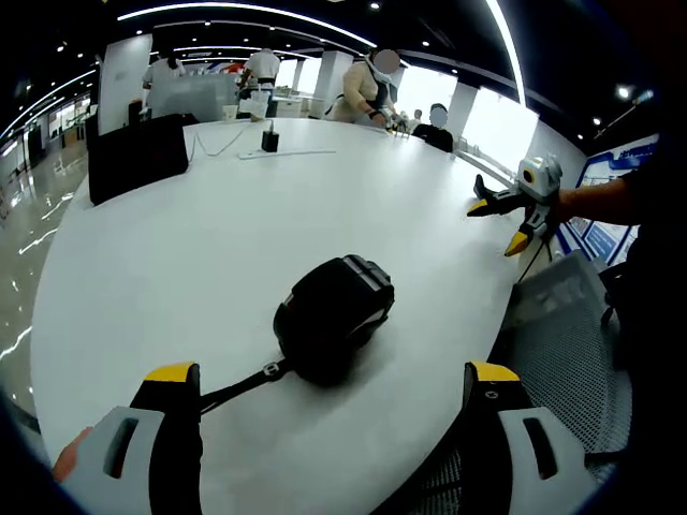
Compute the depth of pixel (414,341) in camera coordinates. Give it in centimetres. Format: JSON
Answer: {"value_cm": 22.0}
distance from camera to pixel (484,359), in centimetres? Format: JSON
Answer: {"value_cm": 21.5}
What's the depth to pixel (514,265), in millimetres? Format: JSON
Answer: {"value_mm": 414}
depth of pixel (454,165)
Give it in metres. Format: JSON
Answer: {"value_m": 1.137}
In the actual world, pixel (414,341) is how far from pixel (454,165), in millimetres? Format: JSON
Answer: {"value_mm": 1281}
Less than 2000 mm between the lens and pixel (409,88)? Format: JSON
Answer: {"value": false}
